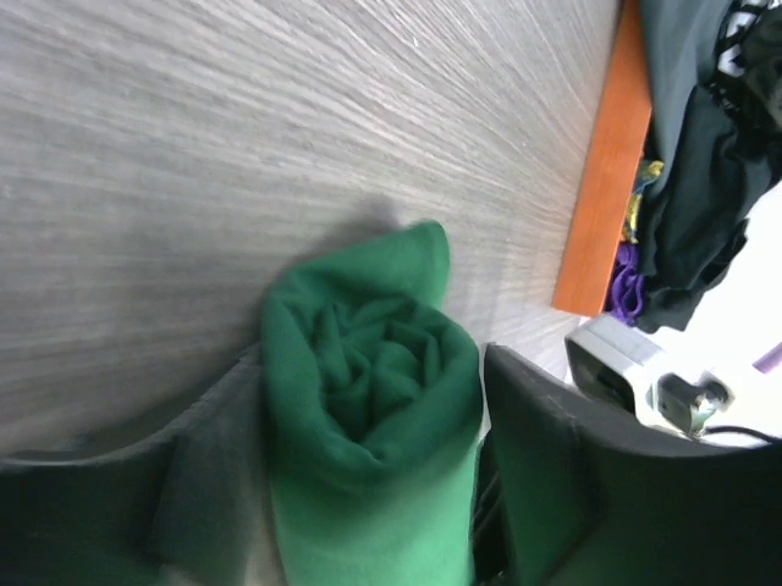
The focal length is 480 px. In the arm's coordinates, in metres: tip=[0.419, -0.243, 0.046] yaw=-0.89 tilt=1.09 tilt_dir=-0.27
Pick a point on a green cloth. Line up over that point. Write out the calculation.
Green cloth: at (375, 403)
Spot straight below the gripper: (381, 354)
Error right in the picture ≈ -0.016 m
Error up in the picture ≈ -0.006 m
Picture right, in the arm's axes = (cos(yaw), sin(yaw)) = (cos(-0.89), sin(-0.89)) = (0.629, -0.777)
Picture up, in the arm's axes = (-sin(yaw), cos(yaw)) = (0.777, 0.629)
Move = error right * picture right + error up * picture up = -0.016 * (0.629, -0.777) + (-0.006) * (0.777, 0.629) = (-0.015, 0.009) m
New position = tip + move = (0.419, -0.243) + (-0.015, 0.009) = (0.404, -0.234) m
Distance to move = sqrt((-0.015)^2 + 0.009^2) = 0.017 m
Lined up already (within 0.02 m)? 0.017 < 0.02, so yes
